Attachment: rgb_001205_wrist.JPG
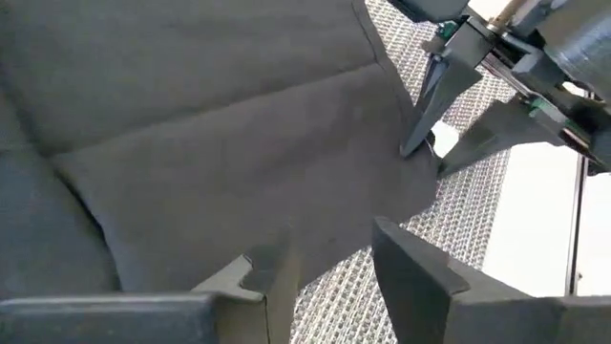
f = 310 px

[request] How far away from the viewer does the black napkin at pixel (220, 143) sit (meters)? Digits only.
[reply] 0.180
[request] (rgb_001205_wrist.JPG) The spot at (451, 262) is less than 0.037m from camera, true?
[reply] no
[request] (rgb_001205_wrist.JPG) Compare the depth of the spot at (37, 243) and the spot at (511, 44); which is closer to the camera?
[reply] spot at (37, 243)
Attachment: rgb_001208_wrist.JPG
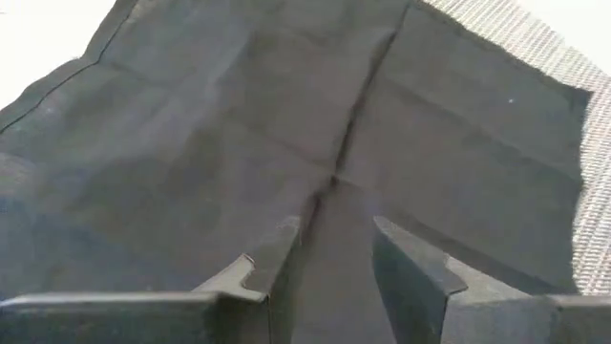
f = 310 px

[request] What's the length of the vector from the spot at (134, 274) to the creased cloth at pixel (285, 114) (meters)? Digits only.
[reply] 0.165
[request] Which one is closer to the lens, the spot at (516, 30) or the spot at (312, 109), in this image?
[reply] spot at (312, 109)
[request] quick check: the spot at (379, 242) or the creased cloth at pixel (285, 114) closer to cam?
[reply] spot at (379, 242)
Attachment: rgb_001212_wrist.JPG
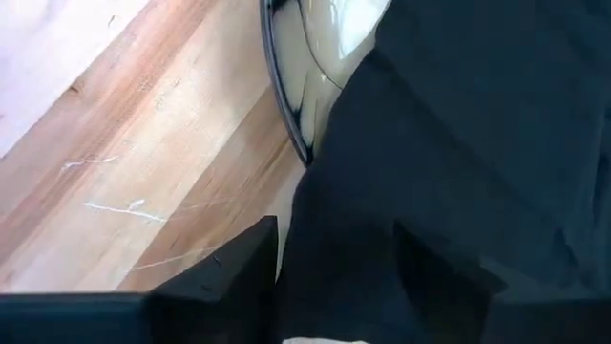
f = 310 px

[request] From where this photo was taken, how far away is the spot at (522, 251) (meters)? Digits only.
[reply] 0.159
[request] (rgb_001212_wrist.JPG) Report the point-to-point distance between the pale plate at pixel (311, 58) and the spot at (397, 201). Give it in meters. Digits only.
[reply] 0.070
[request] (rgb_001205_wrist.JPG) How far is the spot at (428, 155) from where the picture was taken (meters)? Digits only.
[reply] 0.240
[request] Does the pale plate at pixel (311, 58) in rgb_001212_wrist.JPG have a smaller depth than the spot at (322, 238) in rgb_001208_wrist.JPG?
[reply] yes
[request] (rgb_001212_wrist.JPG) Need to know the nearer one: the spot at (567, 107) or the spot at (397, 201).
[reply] spot at (397, 201)
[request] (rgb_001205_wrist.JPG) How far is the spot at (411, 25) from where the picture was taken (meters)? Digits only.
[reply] 0.273
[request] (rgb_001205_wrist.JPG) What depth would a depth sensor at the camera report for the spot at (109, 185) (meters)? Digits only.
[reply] 0.149
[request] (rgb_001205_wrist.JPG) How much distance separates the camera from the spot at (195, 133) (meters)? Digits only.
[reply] 0.176
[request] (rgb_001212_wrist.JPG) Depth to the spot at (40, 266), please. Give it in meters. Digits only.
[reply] 0.091
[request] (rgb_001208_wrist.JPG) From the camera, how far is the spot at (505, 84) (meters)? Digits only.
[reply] 0.331
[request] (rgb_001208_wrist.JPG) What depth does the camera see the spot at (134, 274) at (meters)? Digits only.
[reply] 0.205
